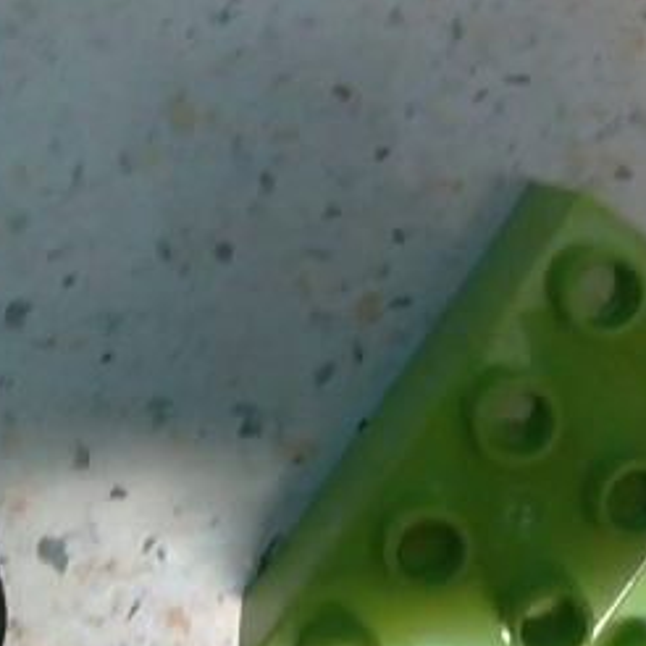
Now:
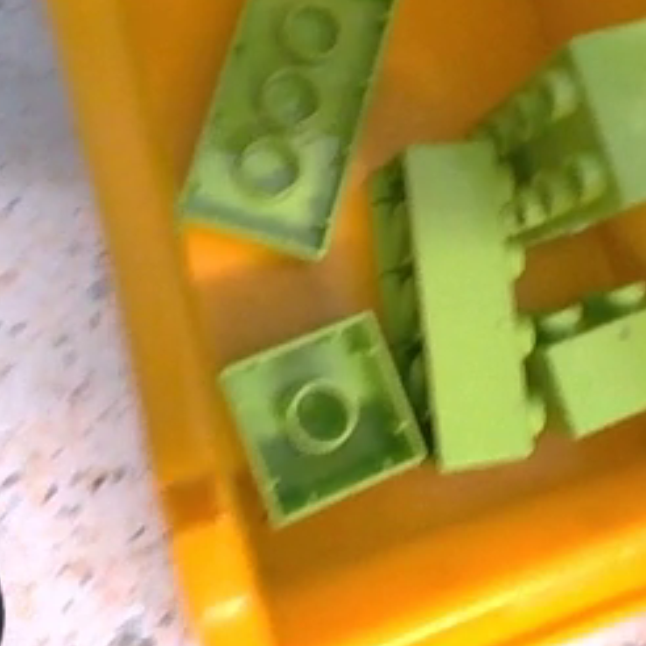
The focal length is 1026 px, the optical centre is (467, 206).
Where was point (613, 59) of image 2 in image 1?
out of view
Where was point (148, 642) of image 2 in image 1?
out of view
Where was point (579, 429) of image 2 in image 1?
out of view
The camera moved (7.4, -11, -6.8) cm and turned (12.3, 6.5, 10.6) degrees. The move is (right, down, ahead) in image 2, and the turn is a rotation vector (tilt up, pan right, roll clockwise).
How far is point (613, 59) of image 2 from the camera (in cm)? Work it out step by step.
Same point in image 1: out of view, so can't triangulate
Estimated depth ≈ 18.3 cm
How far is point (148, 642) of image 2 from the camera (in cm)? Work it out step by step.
Same point in image 1: out of view, so can't triangulate
Estimated depth ≈ 20.6 cm
